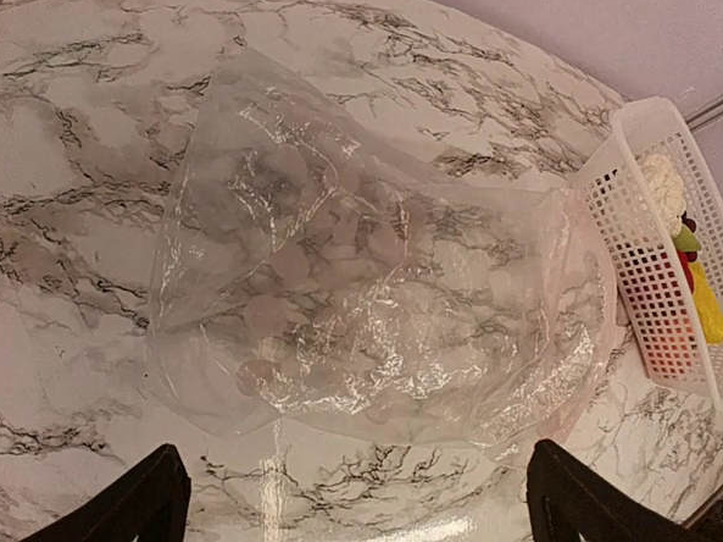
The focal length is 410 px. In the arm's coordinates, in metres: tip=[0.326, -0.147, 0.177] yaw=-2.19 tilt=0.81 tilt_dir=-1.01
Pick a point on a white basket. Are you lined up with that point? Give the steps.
White basket: at (644, 263)
Where the gripper would land if lowered straight down: (258, 416)
Error right in the image ≈ 0.366 m
Error up in the image ≈ 0.120 m
Image right, in the arm's axes = (cos(yaw), sin(yaw)) = (cos(-2.19), sin(-2.19)) = (-0.580, -0.814)
Image up, in the arm's axes = (-sin(yaw), cos(yaw)) = (0.814, -0.580)
Move = error right * image right + error up * image up = 0.366 * (-0.580, -0.814) + 0.120 * (0.814, -0.580) = (-0.115, -0.368) m
Target = tip + move = (0.326, -0.147) + (-0.115, -0.368) = (0.211, -0.515) m
Distance to move = sqrt((-0.115)^2 + (-0.368)^2) = 0.386 m
Lined up (within 0.02 m)? 0.386 >= 0.02, so no
